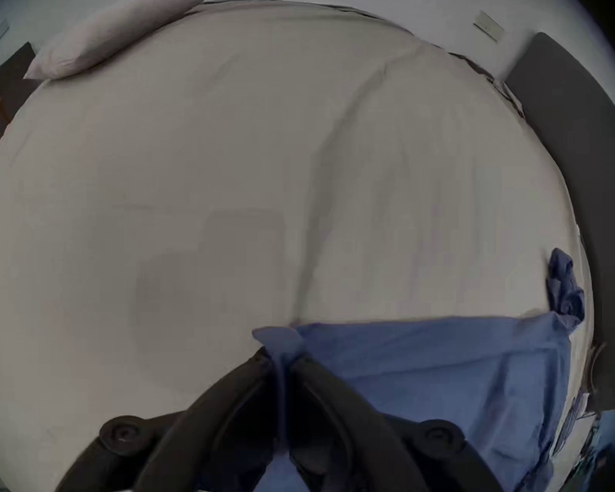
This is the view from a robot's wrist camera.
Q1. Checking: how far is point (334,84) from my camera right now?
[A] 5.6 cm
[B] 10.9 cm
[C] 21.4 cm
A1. [C] 21.4 cm

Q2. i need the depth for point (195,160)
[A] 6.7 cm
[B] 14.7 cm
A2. [B] 14.7 cm

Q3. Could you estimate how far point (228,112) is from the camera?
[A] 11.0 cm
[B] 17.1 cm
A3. [B] 17.1 cm

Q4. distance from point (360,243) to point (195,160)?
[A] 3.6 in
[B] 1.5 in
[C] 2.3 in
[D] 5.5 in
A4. [D] 5.5 in

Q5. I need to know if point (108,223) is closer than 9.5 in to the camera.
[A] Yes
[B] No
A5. [A] Yes

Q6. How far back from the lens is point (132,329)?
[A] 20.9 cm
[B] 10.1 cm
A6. [B] 10.1 cm

